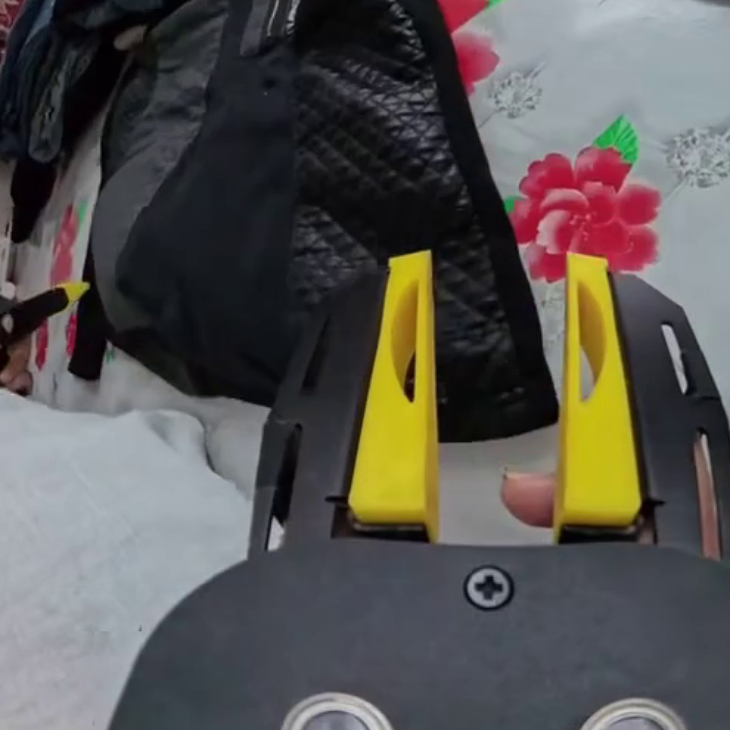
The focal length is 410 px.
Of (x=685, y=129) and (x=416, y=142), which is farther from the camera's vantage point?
(x=416, y=142)

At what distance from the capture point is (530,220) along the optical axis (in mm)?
200

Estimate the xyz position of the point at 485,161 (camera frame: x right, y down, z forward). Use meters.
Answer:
(0.064, -0.112, 0.202)

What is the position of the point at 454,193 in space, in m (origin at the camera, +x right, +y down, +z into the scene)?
(0.046, -0.091, 0.204)

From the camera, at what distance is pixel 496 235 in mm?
196

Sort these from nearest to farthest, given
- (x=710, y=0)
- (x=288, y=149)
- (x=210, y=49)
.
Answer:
(x=710, y=0), (x=288, y=149), (x=210, y=49)

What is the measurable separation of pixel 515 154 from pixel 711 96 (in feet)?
0.396

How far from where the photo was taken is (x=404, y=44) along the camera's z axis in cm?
22.0

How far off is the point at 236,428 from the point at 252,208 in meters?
0.172

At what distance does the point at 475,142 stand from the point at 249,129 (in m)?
0.225

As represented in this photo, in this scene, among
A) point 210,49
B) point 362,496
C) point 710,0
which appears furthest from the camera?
point 210,49

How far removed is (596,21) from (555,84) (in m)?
0.056

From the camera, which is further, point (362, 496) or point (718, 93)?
point (718, 93)

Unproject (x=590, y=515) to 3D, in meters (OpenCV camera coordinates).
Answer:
(0.034, 0.026, 0.058)

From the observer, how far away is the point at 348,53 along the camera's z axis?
248 mm

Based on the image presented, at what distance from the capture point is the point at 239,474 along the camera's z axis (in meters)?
0.332

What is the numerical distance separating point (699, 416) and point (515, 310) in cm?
13.5

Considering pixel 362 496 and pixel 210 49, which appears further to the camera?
pixel 210 49

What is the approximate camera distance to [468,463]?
0.747 ft

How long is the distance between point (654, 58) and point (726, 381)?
0.186m

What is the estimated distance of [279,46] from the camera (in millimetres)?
318

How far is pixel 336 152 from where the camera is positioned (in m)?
0.248

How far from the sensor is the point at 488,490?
0.222m
